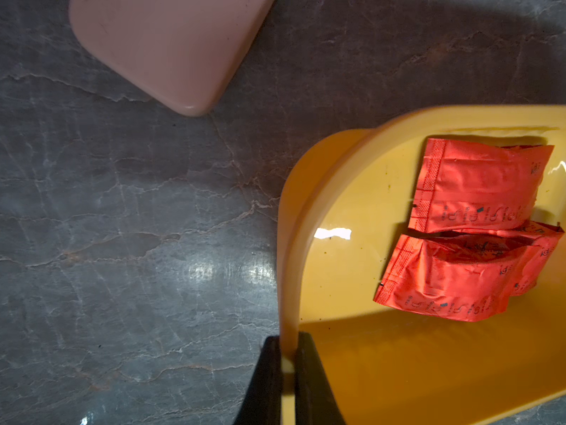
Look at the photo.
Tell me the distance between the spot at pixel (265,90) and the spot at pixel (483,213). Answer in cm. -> Just about 15.0 cm.
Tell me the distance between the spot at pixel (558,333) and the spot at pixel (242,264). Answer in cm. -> Just about 23.5 cm.
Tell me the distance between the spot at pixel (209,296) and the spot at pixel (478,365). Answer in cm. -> Just about 19.3 cm.
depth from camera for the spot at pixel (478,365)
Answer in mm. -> 160 mm from the camera.
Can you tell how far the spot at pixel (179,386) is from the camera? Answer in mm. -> It's about 190 mm away.
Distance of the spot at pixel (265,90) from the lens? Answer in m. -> Depth: 0.145 m.
